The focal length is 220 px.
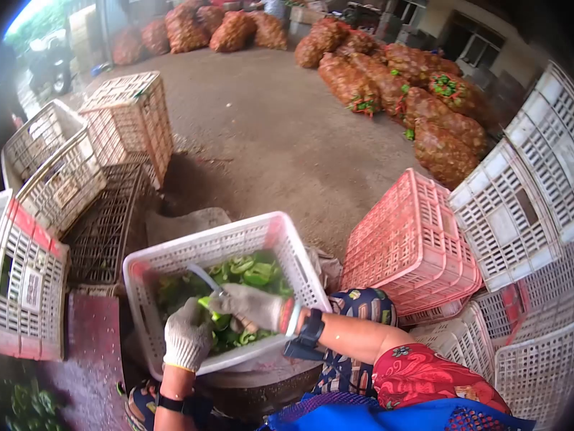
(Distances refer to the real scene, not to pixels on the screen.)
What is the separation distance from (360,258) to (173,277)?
687 millimetres

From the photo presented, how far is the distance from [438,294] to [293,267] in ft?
1.61

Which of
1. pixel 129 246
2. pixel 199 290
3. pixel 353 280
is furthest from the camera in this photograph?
pixel 353 280

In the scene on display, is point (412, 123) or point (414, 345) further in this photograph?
point (412, 123)

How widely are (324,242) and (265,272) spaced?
1.069 feet

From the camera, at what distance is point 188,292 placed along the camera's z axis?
0.70m

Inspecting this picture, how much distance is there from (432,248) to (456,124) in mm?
1425

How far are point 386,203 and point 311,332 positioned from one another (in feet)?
1.75

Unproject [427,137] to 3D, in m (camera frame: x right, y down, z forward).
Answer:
(1.028, -0.587, 1.314)

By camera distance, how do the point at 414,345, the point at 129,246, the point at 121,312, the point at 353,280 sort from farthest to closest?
the point at 353,280 > the point at 129,246 > the point at 121,312 > the point at 414,345

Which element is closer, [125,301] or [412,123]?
[125,301]

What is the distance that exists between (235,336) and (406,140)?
1853mm

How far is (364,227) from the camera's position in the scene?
0.85 metres

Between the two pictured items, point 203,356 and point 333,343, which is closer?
point 203,356

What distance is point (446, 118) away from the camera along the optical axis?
1.24 meters

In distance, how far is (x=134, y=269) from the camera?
0.51m

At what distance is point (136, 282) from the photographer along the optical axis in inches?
20.04

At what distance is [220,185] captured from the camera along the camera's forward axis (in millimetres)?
1023

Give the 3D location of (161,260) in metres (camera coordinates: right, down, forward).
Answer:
(-0.379, 0.133, 0.580)

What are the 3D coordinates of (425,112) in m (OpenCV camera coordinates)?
(1.056, -0.803, 1.315)

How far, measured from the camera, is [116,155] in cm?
89.2

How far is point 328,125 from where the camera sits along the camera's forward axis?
143.6 cm

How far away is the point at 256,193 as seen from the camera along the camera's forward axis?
1.04 meters
